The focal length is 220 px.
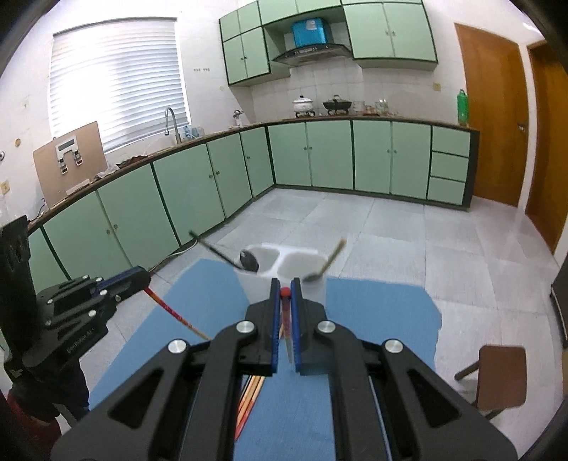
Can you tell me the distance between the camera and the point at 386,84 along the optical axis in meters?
1.70

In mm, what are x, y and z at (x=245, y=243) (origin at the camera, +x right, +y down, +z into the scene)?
(-292, 78, 1581)

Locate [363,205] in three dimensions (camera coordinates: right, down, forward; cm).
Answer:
(69.3, -23.9, 184.3)

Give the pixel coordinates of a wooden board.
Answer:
[67,160]

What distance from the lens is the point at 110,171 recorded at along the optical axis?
1.02 m

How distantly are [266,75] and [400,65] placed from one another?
1408 millimetres

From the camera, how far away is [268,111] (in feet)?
8.35

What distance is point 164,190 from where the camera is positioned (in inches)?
52.24

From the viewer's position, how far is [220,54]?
188.0cm

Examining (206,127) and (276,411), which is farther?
(206,127)

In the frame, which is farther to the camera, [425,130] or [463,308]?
[425,130]

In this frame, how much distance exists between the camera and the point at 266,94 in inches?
95.37

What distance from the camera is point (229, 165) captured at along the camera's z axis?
178.9cm

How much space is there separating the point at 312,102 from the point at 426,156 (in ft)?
4.70

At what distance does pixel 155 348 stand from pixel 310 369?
1.389 ft

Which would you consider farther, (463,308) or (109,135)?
(109,135)

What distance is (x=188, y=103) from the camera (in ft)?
5.92

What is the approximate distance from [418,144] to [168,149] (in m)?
1.96
